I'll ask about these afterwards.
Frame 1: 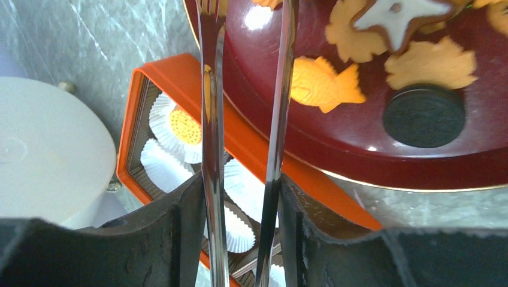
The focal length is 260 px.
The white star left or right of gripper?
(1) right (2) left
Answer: 1
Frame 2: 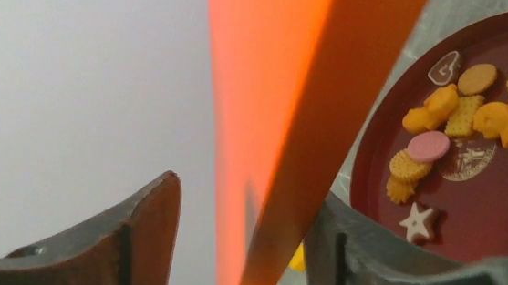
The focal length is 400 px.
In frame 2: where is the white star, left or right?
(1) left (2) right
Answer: 2
